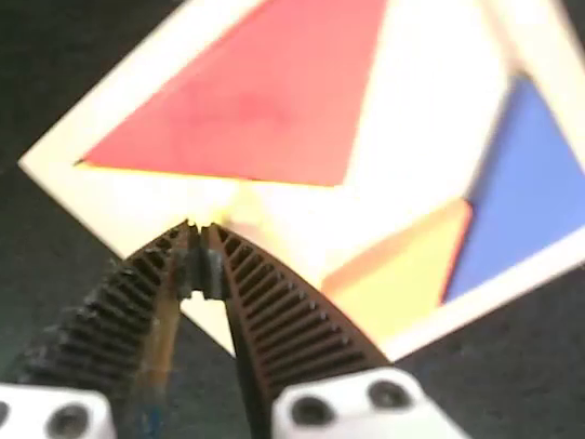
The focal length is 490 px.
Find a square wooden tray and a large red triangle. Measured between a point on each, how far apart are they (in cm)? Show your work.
Square wooden tray: pixel (100, 197), depth ≈ 13.4 cm
Large red triangle: pixel (261, 93), depth ≈ 11.9 cm
Difference across the image ≈ 5.0 cm
Depth difference = 13.4 − 11.9 = 1.5 cm
Total distance = √(difference across the image² + depth difference²) = √(5.0² + 1.5²) = 5.2 cm
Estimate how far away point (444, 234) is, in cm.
13.6
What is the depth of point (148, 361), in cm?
9.0
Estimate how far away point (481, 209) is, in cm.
13.3
